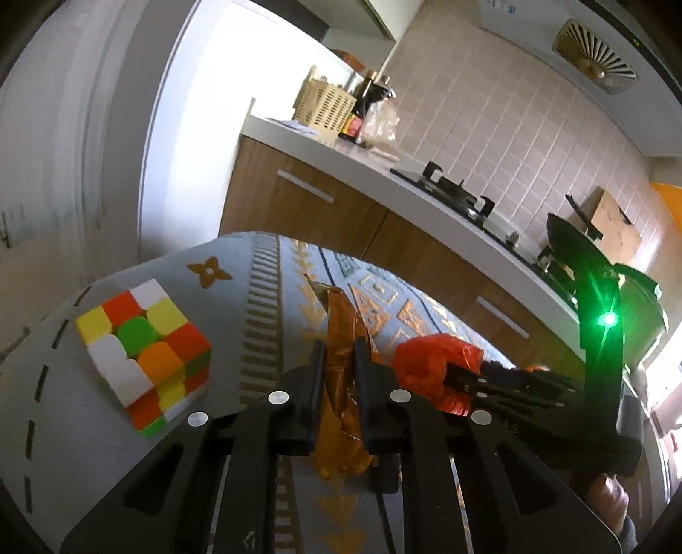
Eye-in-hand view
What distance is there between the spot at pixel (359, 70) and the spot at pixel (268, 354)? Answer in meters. 0.986
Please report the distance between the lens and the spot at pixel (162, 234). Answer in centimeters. 49.1
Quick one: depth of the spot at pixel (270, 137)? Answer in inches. 19.6
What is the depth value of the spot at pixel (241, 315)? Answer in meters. 0.196
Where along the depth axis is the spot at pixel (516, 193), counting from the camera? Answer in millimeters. 789
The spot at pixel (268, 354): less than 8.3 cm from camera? No.
